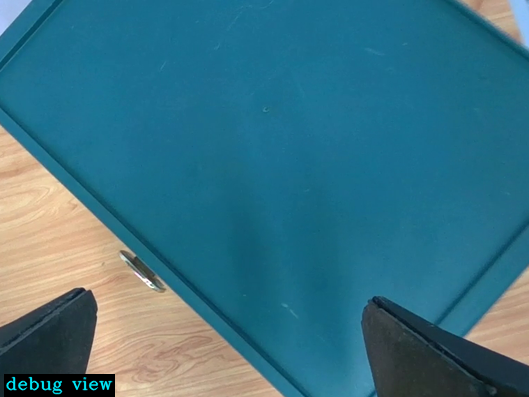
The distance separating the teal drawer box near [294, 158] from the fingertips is 138 mm.
